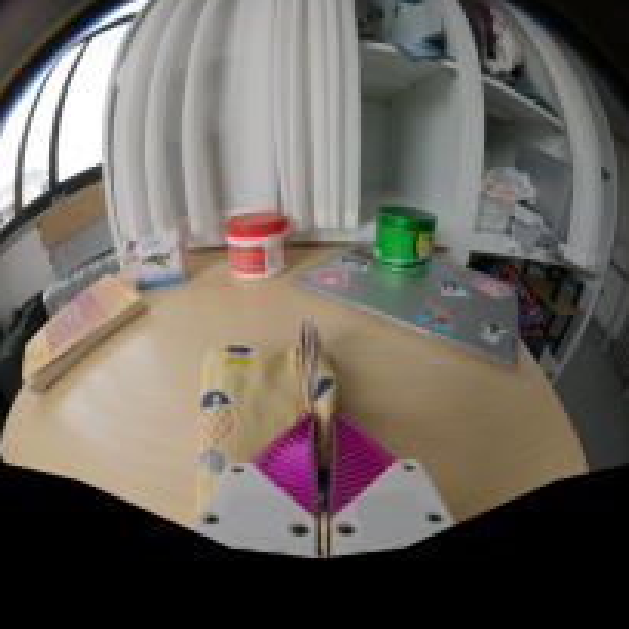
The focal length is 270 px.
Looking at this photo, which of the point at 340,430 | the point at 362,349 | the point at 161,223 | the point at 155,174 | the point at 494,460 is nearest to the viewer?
the point at 340,430

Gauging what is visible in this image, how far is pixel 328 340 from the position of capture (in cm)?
28.9

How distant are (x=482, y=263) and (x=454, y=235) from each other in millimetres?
399

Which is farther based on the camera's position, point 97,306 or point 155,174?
point 155,174

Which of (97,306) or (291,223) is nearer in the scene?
(97,306)

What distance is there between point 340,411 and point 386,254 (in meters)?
0.251

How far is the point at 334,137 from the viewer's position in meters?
0.364

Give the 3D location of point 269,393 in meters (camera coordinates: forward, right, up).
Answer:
(0.203, -0.035, -0.061)

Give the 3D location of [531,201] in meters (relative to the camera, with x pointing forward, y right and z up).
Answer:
(0.471, 0.561, 0.291)

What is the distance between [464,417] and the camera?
0.646ft

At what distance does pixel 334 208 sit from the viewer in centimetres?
43.3

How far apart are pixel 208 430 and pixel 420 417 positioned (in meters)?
0.170

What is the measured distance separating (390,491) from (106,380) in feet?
0.993

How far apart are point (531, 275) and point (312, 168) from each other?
1.492m

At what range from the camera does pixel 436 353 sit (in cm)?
26.7

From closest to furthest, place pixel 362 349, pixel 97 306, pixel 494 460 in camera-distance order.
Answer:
pixel 494 460
pixel 362 349
pixel 97 306

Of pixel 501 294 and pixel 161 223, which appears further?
pixel 161 223

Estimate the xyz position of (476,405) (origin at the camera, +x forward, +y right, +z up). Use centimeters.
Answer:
(20.6, 14.9, -8.4)

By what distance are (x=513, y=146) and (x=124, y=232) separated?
113.1cm

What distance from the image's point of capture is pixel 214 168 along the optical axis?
420 mm

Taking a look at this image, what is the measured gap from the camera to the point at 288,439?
12.0 centimetres

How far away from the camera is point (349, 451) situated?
0.110 m

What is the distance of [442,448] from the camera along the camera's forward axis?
175 millimetres
